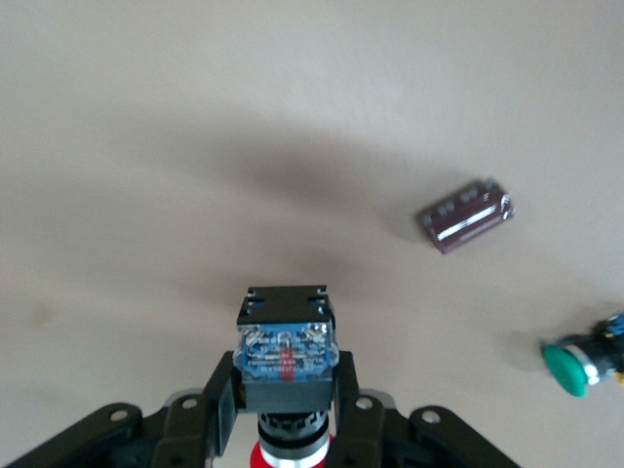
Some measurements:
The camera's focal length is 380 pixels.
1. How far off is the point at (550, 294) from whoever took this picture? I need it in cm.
27.6 cm
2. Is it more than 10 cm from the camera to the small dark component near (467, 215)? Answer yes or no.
yes
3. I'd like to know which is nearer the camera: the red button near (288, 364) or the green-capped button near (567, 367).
the red button
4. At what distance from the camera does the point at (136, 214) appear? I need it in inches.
10.4 in
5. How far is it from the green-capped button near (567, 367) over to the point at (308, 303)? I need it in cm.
22.5 cm
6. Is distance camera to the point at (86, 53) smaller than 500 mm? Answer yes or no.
yes
